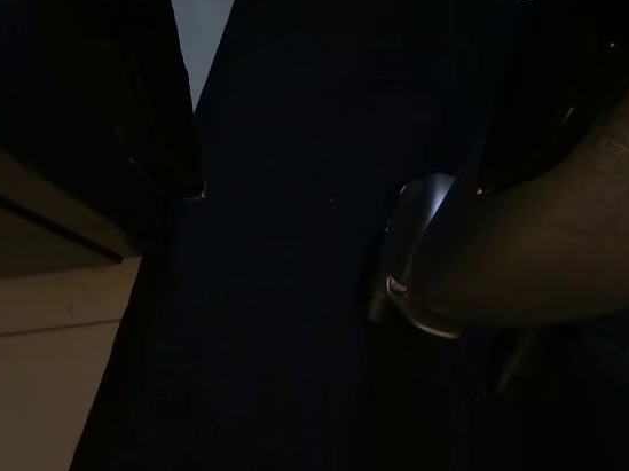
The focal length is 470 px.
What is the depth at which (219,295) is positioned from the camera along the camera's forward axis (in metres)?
0.603

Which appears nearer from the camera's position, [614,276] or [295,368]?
[614,276]

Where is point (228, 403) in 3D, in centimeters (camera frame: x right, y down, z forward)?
(-10.6, 20.7, 56.9)

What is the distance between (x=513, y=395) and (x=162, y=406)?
0.435 meters

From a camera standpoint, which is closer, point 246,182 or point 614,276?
point 614,276

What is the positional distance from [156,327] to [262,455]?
204mm

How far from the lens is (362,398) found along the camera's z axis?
1.894 ft

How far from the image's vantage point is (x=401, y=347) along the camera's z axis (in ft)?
1.948

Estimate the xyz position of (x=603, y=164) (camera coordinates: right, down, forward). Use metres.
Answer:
(0.076, -0.019, 0.123)

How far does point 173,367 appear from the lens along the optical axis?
0.576 meters

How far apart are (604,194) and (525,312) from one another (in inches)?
3.72

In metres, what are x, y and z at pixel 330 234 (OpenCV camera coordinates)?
(0.022, -0.002, 0.639)

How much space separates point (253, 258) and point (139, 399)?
8.80 inches

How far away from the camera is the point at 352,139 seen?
0.689 m

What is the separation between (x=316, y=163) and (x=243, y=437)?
375 mm

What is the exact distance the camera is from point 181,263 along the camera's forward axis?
61.0cm

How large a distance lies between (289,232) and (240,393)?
21.7cm

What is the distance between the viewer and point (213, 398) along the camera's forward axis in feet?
1.870

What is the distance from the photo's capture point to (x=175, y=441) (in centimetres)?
55.3

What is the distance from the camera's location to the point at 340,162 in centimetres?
67.5
